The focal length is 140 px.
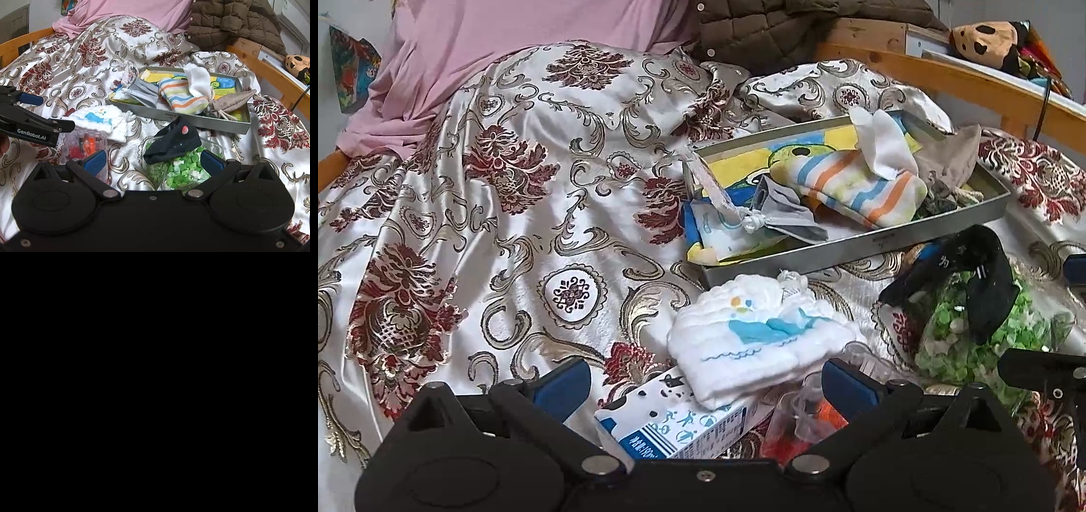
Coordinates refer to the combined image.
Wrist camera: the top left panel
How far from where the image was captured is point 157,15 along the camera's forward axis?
96.8 centimetres

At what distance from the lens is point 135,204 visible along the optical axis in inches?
2.07

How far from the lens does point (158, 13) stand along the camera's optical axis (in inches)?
37.78

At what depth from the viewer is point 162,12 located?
0.956 meters

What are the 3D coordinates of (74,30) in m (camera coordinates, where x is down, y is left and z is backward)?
(-0.670, 0.566, -0.726)

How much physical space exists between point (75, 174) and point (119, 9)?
4.139ft

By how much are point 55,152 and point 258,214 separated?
0.320 metres

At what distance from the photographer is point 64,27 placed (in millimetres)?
702

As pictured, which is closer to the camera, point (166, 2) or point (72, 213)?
point (72, 213)

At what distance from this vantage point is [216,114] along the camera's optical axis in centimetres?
39.1

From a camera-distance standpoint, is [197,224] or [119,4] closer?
[197,224]

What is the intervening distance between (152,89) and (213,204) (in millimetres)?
404

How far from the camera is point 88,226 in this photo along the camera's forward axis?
38 millimetres

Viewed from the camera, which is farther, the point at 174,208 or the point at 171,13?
the point at 171,13

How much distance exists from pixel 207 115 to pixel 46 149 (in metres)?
0.422

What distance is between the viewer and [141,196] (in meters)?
0.058

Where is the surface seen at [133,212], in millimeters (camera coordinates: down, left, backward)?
(33, 8, -48)
